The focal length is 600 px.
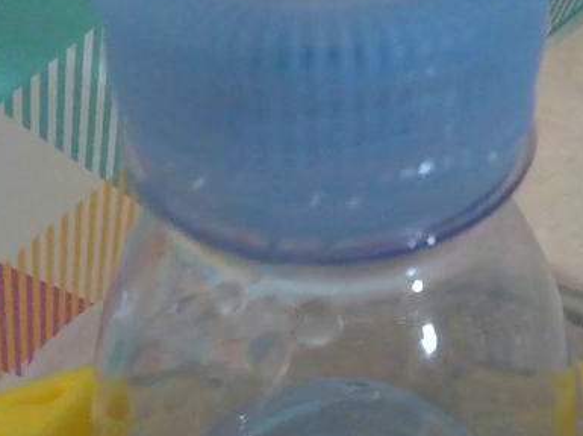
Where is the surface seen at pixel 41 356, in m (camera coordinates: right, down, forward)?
(-0.195, 0.108, 0.491)

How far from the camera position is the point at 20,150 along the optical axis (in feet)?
1.163

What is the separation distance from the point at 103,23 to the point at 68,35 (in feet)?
0.065

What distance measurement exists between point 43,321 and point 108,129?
176mm

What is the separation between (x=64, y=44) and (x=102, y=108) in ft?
0.156

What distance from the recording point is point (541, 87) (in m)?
0.466

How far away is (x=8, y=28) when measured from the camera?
0.301 m

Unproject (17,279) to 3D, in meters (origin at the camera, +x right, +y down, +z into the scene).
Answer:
(-0.186, 0.041, 0.423)

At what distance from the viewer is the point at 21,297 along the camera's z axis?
1.434 feet

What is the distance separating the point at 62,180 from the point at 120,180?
3.6cm

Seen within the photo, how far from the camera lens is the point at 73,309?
0.470 m

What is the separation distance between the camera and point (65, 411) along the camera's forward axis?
0.079 m

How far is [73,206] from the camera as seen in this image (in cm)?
40.0

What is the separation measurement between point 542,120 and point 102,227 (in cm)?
34.2

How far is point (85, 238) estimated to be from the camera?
16.73 inches

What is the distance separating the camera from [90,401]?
84 mm

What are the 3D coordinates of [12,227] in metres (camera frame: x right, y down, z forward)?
(-0.176, 0.005, 0.390)

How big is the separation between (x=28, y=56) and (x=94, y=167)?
0.088 metres
